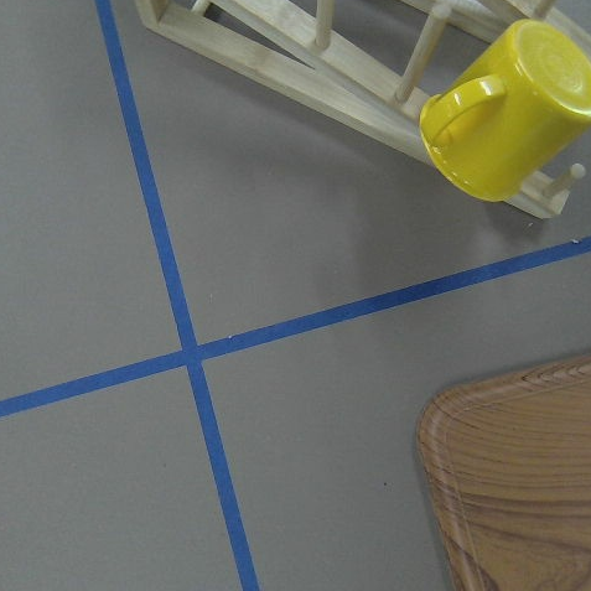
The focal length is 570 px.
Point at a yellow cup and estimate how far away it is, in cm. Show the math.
Pixel: (530, 94)
Edges: (470, 66), (552, 156)
Size in pixels = √((552 − 470)² + (156 − 66)²) = 122 px
True size ≈ 6.4 cm
Distance from the camera = focal length × true size ÷ size in pixels = 570 × 6.4 ÷ 122 = 29.9 cm
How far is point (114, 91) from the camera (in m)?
0.40
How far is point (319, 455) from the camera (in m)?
0.36
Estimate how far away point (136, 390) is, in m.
0.37
